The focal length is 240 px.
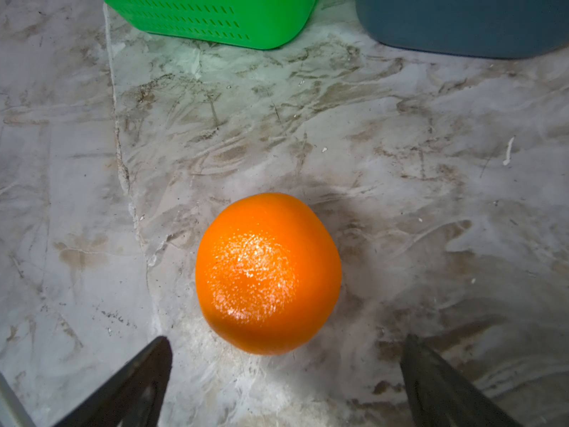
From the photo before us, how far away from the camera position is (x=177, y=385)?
0.158m

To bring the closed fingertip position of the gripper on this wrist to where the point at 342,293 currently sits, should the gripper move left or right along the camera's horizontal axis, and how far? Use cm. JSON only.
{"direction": "right", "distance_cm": 3.4}

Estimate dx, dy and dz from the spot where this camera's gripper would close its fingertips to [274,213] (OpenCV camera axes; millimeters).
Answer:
(-6, -50, 23)

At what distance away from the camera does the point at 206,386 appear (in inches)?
6.05

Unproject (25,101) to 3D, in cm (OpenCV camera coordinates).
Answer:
(-29.6, -11.9, 27.5)

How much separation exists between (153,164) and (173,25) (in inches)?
4.56

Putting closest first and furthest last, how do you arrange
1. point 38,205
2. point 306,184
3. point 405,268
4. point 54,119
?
point 405,268
point 306,184
point 38,205
point 54,119

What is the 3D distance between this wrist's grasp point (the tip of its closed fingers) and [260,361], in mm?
67

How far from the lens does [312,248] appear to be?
0.369 ft

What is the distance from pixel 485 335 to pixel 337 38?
0.212 metres

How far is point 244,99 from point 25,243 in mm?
237

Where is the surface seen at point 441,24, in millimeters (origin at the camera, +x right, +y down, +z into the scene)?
(97, -109, 146)

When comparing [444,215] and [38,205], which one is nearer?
[444,215]

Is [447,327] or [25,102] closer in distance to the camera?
[447,327]

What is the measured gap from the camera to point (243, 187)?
0.181 m

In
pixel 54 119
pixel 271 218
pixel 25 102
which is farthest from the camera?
pixel 25 102

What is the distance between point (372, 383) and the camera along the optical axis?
0.133 metres

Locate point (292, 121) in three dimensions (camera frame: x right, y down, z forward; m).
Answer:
(0.006, -0.066, 0.183)

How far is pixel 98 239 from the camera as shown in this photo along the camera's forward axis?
0.665 ft

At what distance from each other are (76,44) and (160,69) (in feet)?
0.449

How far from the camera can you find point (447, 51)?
161mm

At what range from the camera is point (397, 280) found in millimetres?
141

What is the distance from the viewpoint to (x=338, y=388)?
0.136m

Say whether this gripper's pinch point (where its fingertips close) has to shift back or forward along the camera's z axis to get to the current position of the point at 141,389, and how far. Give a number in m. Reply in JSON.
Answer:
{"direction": "back", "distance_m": 0.018}

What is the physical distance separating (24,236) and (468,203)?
363 mm

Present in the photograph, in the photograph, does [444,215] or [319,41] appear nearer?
[444,215]

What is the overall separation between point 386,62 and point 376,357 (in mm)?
187
